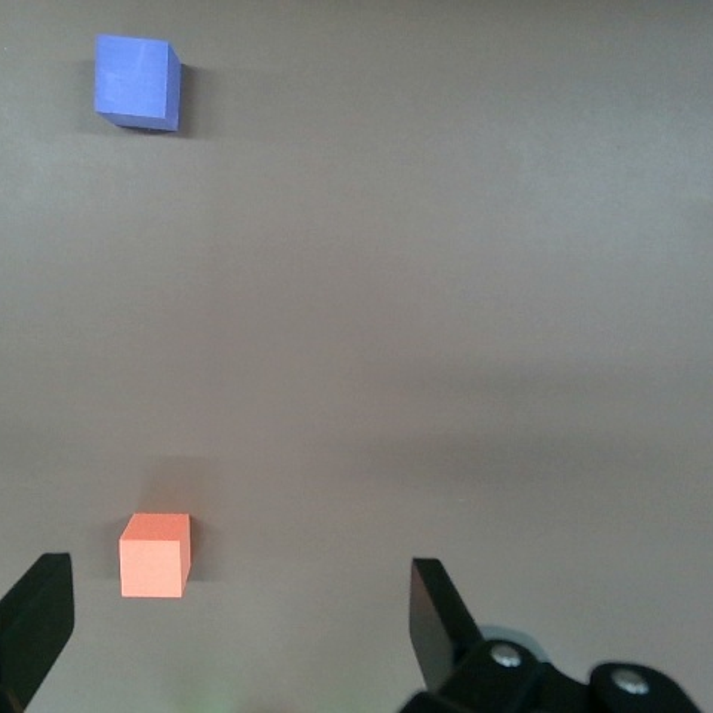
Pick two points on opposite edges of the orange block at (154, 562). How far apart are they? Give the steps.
Physical size ≈ 8.1 cm
Edges: (154, 514), (154, 596)
Size in pixels = 596 - 514 = 82 px
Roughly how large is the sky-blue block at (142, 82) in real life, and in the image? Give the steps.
Physical size ≈ 7.1 cm
Edges: (95, 80), (180, 84)
Size in pixels = √((180 - 95)² + (84 - 80)²) = 85 px
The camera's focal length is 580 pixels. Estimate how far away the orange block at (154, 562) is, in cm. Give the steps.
Distance from the camera = focal length · physical size / size in pixels = 580 · 8.1 / 82 = 57.3 cm
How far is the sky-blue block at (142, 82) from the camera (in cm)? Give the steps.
Distance from the camera = focal length · physical size / size in pixels = 580 · 7.1 / 85 = 48.4 cm
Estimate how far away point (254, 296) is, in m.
0.57
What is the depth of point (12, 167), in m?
0.54
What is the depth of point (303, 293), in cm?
56.9
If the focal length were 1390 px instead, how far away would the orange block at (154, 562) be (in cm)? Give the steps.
Distance from the camera = focal length · physical size / size in pixels = 1390 · 8.1 / 82 = 137.3 cm
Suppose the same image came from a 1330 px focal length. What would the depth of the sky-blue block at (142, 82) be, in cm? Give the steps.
Distance from the camera = focal length · physical size / size in pixels = 1330 · 7.1 / 85 = 111.1 cm
